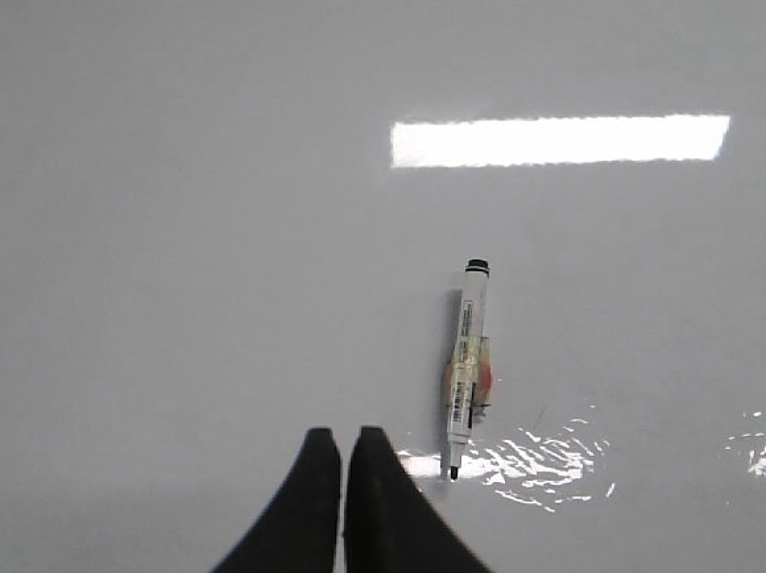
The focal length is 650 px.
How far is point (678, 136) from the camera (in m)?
0.480
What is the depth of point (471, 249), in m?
0.453
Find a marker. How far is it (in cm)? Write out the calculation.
Position in the image: (467, 364)
Opposite edges: (464, 450), (477, 259)
Size in the image = √((477 - 464)² + (450 - 259)²) = 191 px
Physical size ≈ 12.0 cm
Distance = focal length · physical size / size in the image = 650 · 12.0 / 191 = 40.8 cm
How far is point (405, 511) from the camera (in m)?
0.085
